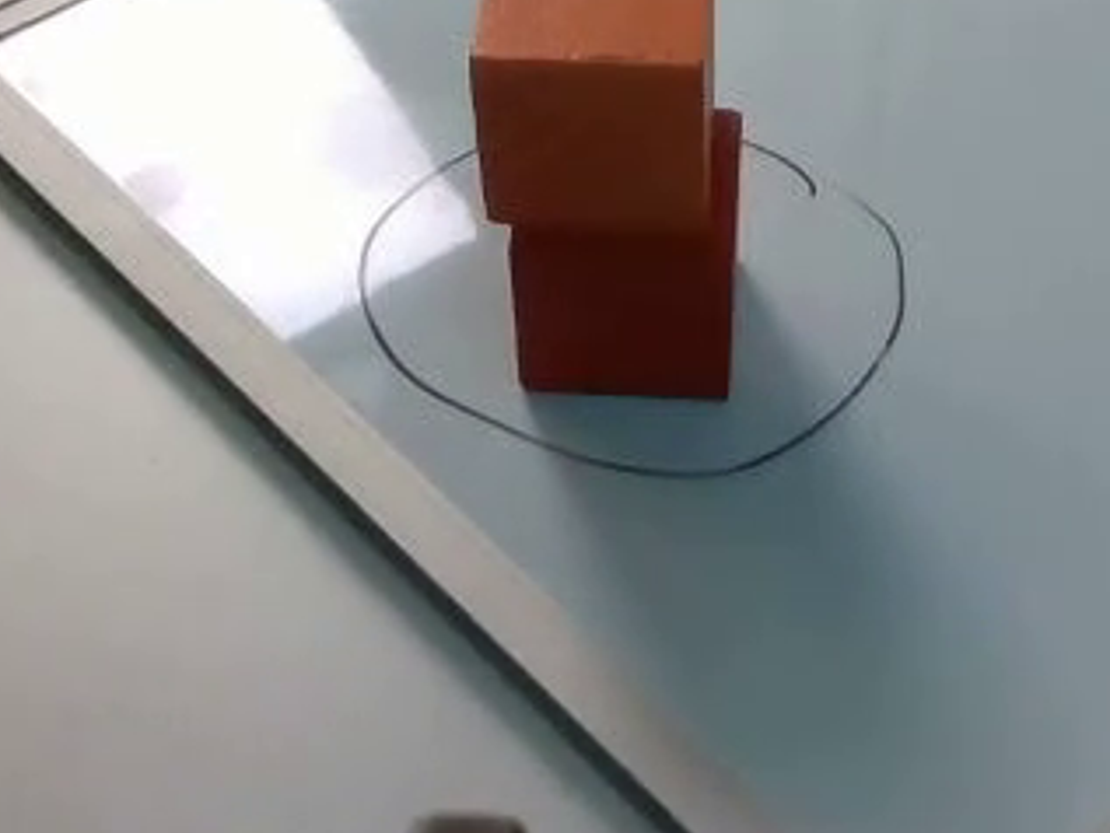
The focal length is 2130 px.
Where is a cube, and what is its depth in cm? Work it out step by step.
Position in the image: (590, 57)
Edges: (470, 70), (712, 70)
Apparent size = 712 − 470 = 242 px
Physical size ≈ 4.9 cm
Depth = focal length × physical size ÷ apparent size = 2130 × 4.9 ÷ 242 = 43.1 cm
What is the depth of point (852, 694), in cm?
44.8
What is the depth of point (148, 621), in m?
0.467
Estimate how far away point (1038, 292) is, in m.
0.525
